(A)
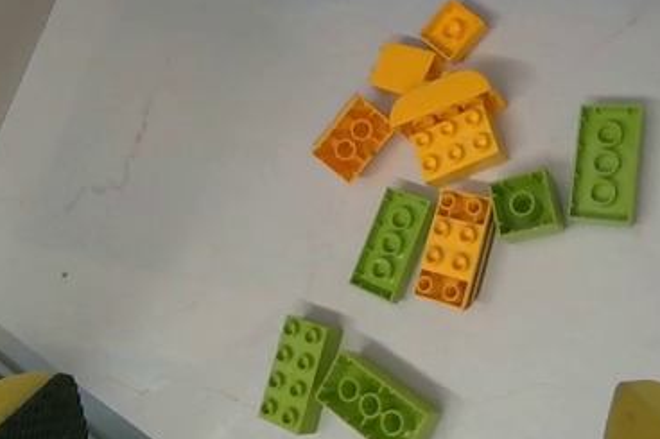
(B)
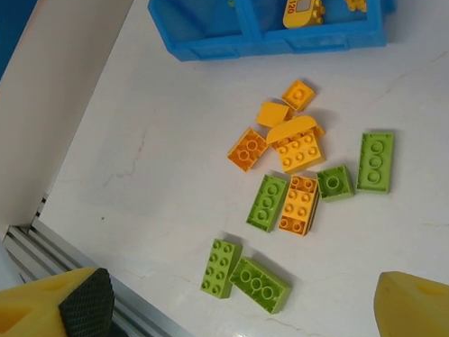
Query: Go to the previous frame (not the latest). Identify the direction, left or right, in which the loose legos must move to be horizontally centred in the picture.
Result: left
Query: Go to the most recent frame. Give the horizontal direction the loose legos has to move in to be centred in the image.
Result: left
